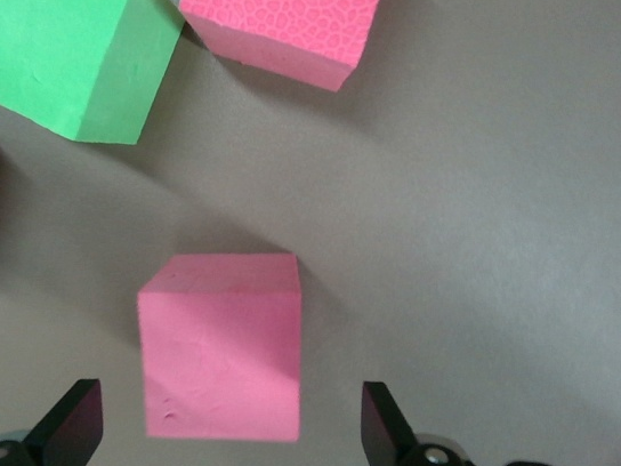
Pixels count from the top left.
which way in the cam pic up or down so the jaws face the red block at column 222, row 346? I'd say up.
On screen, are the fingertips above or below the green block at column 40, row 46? The fingertips appear below the green block at column 40, row 46 in the camera image.
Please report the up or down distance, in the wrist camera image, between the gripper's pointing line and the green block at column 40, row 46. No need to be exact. I'd say 128 millimetres up.
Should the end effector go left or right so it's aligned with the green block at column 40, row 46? Left, I think.
